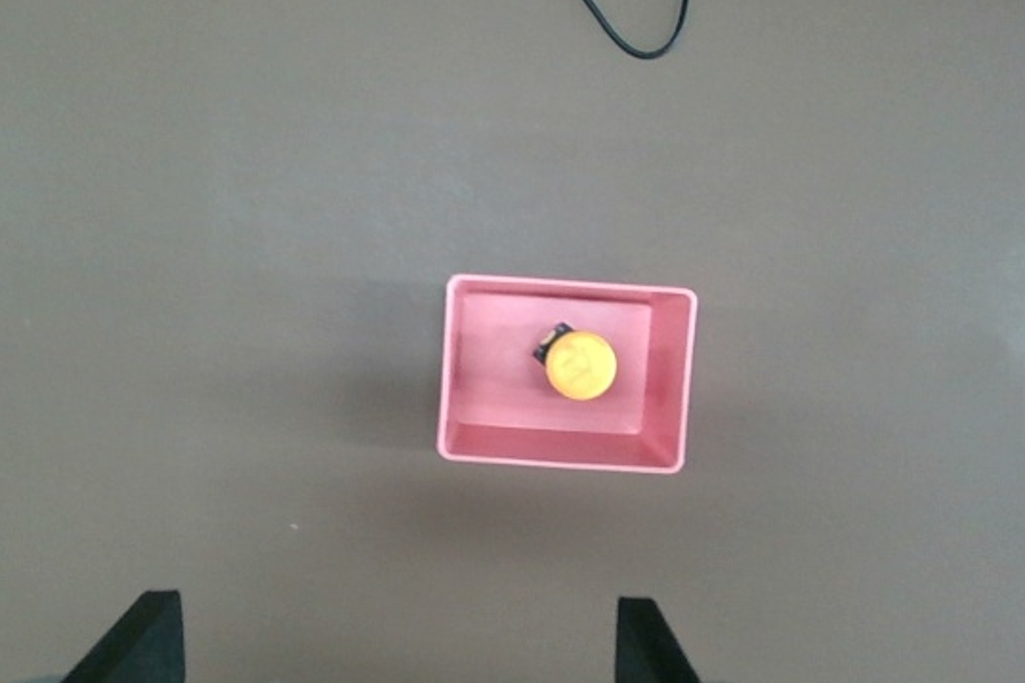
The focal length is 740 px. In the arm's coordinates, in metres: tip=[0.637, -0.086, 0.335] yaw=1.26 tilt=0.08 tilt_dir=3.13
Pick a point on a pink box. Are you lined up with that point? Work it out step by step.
Pink box: pixel (502, 414)
Where the gripper would land: (443, 429)
Offset right in the picture: about 0.038 m
Offset up in the picture: about -0.001 m
Picture right, in the arm's axes = (cos(yaw), sin(yaw)) = (cos(1.26), sin(1.26)) = (0.306, 0.952)
Picture up, in the arm's axes = (-sin(yaw), cos(yaw)) = (-0.952, 0.306)
Move = offset right * picture right + offset up * picture up = 0.038 * (0.306, 0.952) + (-0.001) * (-0.952, 0.306) = (0.013, 0.036) m
Target = tip + move = (0.637, -0.086) + (0.013, 0.036) = (0.650, -0.050) m
Distance to move = sqrt(0.013^2 + 0.036^2) = 0.038 m
Lined up (within 0.02 m)? 0.038 >= 0.02, so no
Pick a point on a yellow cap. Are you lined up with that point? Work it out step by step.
Yellow cap: pixel (579, 363)
Where the gripper would land: (443, 429)
Offset right in the picture: about 0.077 m
Offset up in the picture: about 0.038 m
Picture right, in the arm's axes = (cos(yaw), sin(yaw)) = (cos(1.26), sin(1.26)) = (0.306, 0.952)
Picture up, in the arm's axes = (-sin(yaw), cos(yaw)) = (-0.952, 0.306)
Move = offset right * picture right + offset up * picture up = 0.077 * (0.306, 0.952) + 0.038 * (-0.952, 0.306) = (-0.013, 0.085) m
Target = tip + move = (0.637, -0.086) + (-0.013, 0.085) = (0.624, -0.001) m
Distance to move = sqrt((-0.013)^2 + 0.085^2) = 0.086 m
Lined up (within 0.02 m)? 0.086 >= 0.02, so no
